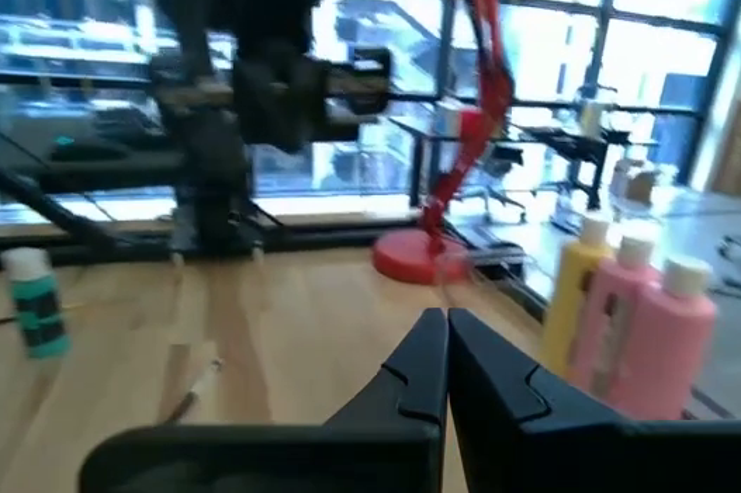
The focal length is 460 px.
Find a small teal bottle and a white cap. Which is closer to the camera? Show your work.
Small teal bottle: at (26, 260), depth ≈ 39.8 cm
White cap: at (688, 271), depth ≈ 30.4 cm
Compare the depths: 30.4 < 39.8
Closer to the camera: white cap
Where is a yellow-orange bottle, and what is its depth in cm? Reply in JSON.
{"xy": [585, 252], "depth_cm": 39.4}
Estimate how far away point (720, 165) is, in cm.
473.0
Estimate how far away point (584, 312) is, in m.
0.394
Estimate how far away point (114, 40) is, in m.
2.912
